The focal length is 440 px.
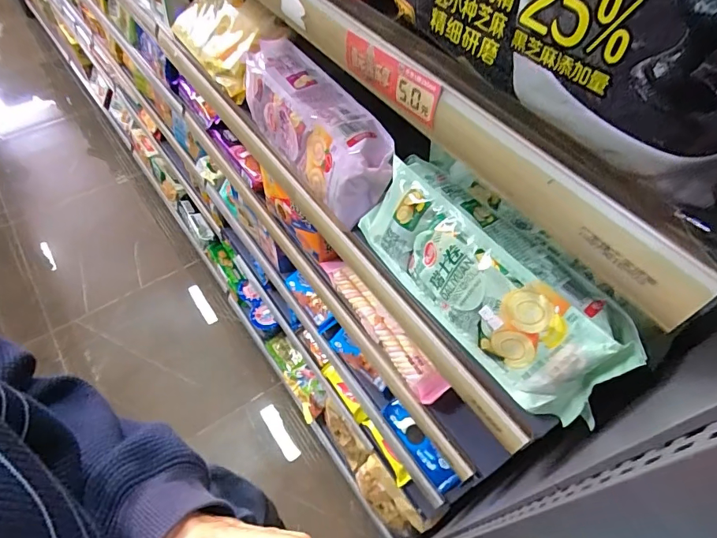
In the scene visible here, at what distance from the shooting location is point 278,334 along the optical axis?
1.271 meters

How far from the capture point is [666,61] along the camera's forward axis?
6.65 inches

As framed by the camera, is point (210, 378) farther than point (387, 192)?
Yes

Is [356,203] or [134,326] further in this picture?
[134,326]

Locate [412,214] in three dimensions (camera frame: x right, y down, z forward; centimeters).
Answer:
(5.2, -5.3, 43.6)

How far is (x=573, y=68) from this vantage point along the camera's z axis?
0.197 m

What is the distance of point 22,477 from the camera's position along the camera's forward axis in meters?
0.193

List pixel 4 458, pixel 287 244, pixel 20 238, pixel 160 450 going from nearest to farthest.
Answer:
pixel 4 458, pixel 160 450, pixel 287 244, pixel 20 238

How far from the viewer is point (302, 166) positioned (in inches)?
20.66

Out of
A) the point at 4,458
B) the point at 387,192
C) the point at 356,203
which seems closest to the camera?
the point at 4,458

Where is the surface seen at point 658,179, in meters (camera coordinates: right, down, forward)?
(0.127, -0.038, 0.193)

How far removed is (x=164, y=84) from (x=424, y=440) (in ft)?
2.873

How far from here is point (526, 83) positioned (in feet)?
0.718

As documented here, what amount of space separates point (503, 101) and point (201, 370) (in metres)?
1.407

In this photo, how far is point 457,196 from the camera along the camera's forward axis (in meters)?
0.427

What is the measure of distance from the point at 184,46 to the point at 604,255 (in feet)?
2.250

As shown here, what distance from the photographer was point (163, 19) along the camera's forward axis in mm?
730

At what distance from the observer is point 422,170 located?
44.5 centimetres

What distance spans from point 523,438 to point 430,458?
0.347m

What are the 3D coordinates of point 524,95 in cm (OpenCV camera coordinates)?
(8.2, -8.6, 22.4)

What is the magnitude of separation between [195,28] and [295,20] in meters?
0.386

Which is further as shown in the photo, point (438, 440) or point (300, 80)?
point (438, 440)

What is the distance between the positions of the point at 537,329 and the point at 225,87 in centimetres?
51.5
